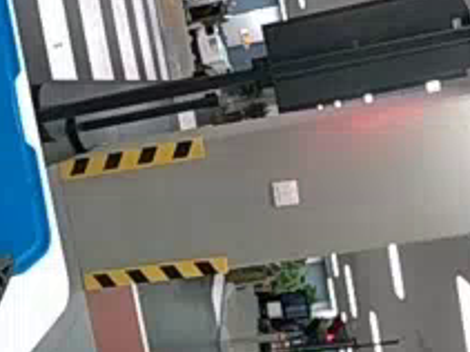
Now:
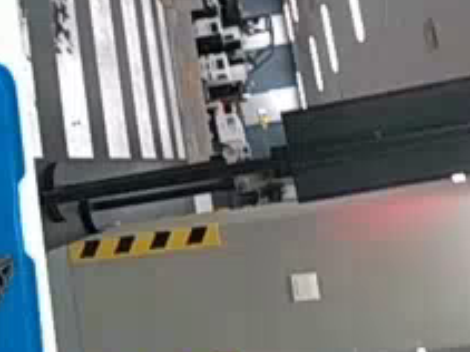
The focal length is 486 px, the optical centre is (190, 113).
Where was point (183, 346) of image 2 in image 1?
[173, 253]
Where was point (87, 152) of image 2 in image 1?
[71, 74]
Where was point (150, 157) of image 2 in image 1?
[133, 78]
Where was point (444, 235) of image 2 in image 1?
[416, 140]
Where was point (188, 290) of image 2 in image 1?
[175, 201]
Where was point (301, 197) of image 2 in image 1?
[283, 108]
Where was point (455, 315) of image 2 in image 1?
[423, 212]
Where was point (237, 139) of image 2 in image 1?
[219, 60]
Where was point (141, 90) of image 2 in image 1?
[121, 11]
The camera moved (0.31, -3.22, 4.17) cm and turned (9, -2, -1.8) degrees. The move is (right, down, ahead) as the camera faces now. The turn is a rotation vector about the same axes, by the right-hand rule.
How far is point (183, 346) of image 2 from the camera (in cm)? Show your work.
Same point in image 1: (173, 253)
Lens distortion: small
Corrected for the turn = (173, 253) rotated by (-9, 2, 1.8) degrees = (184, 340)
Disparity in y = 340 - 346 = -6 px, too small to triangulate
Depth by eye: about 239.7 cm
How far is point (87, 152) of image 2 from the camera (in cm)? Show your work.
Same point in image 1: (71, 74)
Lens distortion: small
Corrected for the turn = (71, 74) rotated by (-9, 2, 1.8) degrees = (89, 147)
Disparity in y = 147 - 152 = -5 px, too small to triangulate
Depth by eye: about 305.0 cm
